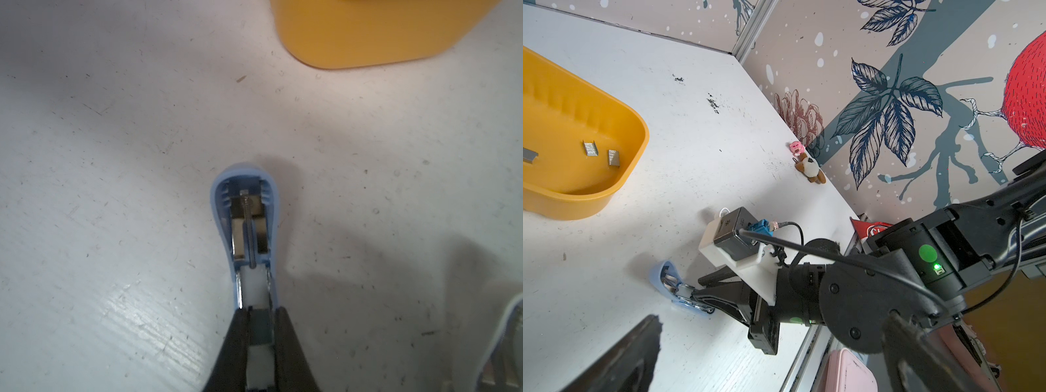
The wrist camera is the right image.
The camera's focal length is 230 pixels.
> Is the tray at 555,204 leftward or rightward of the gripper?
Left
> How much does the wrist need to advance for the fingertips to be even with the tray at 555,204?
~0.139 m
